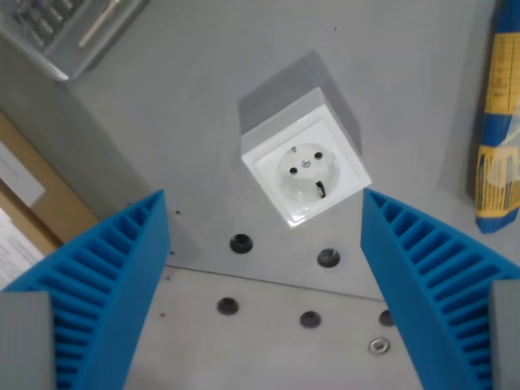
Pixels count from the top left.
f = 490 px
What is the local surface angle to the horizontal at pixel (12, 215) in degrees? 2
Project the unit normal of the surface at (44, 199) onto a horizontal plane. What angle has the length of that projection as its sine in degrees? 88
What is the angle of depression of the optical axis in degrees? 66
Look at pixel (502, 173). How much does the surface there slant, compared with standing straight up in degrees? 70
